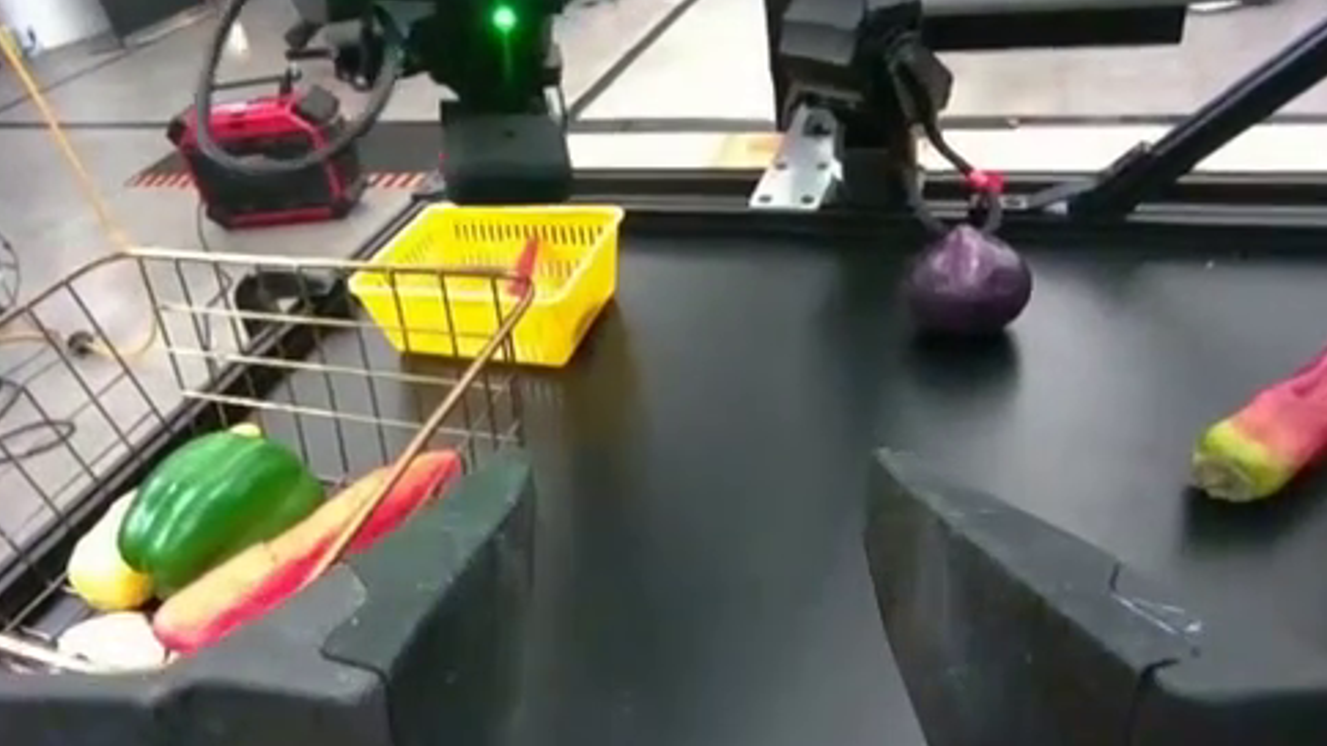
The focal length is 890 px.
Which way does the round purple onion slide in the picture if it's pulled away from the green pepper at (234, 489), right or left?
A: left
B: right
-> B: right
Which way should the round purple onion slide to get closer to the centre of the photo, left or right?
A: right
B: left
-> B: left
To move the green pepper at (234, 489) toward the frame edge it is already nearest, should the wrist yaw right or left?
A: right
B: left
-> A: right
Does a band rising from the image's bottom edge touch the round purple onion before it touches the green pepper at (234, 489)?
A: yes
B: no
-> B: no
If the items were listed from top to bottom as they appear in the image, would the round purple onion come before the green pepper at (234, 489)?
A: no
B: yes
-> B: yes
